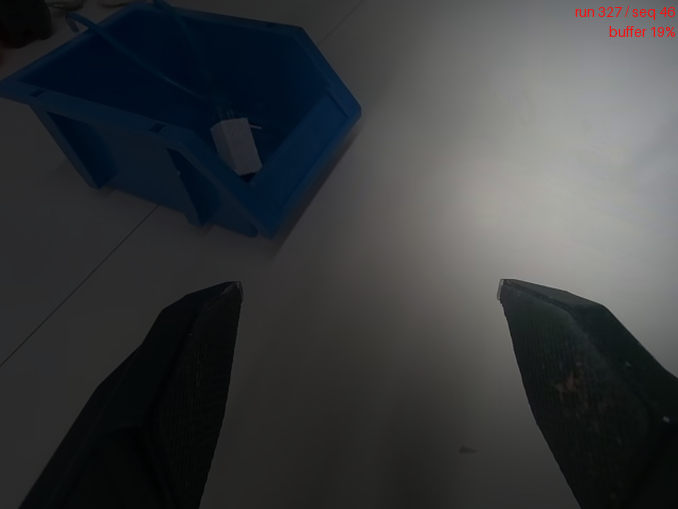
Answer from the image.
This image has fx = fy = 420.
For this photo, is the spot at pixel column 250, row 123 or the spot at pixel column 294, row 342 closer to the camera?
The spot at pixel column 294, row 342.

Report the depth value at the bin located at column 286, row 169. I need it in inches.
Roughly 9.7 in.

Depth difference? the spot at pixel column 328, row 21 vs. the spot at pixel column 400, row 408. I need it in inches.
Roughly 9.6 in.

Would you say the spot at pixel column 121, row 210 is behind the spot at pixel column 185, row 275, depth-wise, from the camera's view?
Yep.

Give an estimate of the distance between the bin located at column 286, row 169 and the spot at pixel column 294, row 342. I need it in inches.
Roughly 4.0 in.

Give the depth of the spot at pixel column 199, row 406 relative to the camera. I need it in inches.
Roughly 2.8 in.

